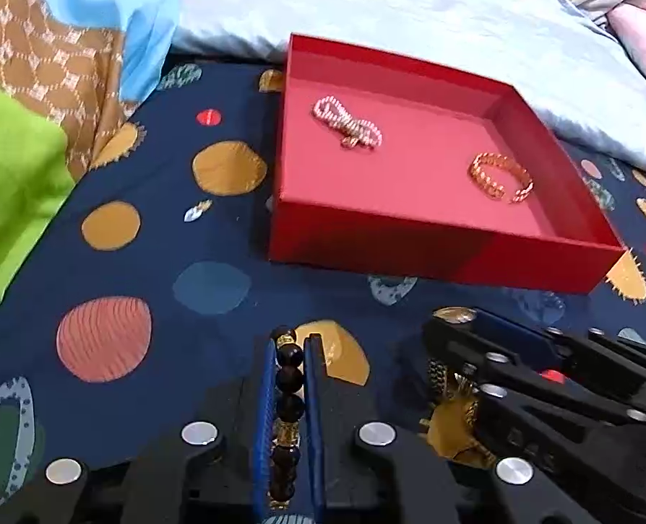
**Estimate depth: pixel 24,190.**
21 centimetres

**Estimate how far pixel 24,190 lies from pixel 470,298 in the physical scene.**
27 centimetres

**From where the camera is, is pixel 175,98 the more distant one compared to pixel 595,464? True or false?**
true

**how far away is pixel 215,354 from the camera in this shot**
21 centimetres

